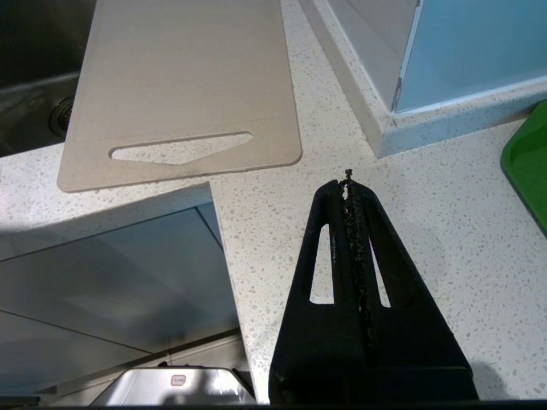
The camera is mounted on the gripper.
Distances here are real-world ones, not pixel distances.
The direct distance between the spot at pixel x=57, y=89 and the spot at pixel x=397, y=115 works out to 70.9 cm.
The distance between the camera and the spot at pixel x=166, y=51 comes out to 44.0 cm.
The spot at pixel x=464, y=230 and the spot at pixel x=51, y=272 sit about 44.9 cm from each other.
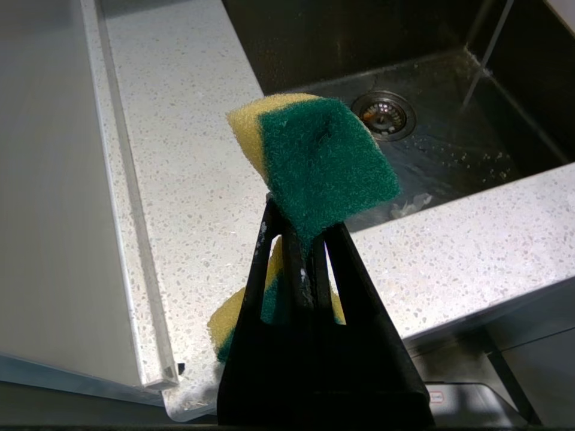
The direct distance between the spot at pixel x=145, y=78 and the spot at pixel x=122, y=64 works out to 3.8 cm.
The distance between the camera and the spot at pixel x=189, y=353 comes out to 31.3 cm.
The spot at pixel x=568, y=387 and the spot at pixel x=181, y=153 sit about 95.8 cm from each other.
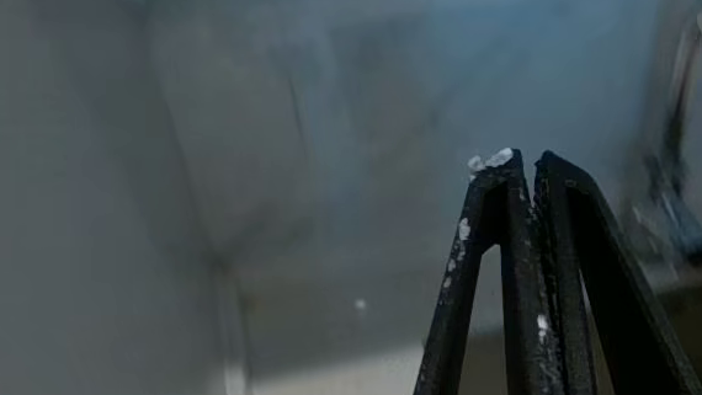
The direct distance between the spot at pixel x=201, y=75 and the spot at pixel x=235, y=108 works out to 4.1 cm.
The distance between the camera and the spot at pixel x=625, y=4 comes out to 68.7 cm.
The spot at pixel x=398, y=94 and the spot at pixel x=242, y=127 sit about 13.6 cm from each other.
